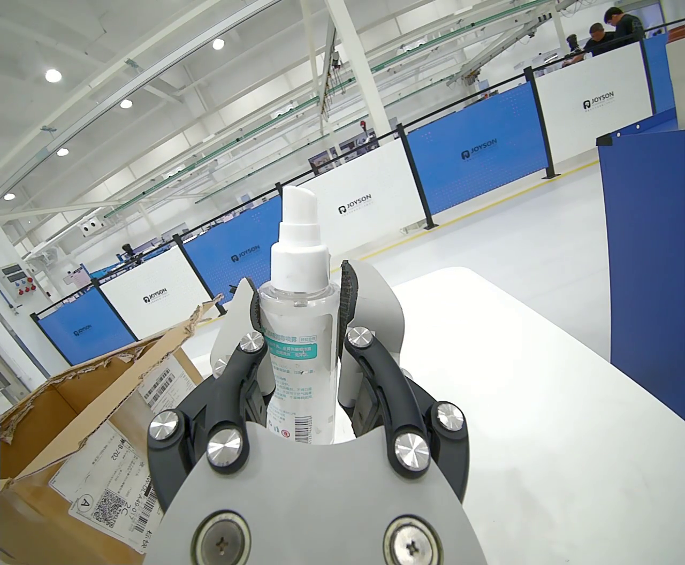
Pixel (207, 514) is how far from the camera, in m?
0.05 m
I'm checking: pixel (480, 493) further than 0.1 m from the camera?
Yes
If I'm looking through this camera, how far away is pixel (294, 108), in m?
4.73 m
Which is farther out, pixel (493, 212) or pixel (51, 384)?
Pixel (493, 212)
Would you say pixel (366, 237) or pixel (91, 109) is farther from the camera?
Pixel (91, 109)
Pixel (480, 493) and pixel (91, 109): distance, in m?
5.57 m
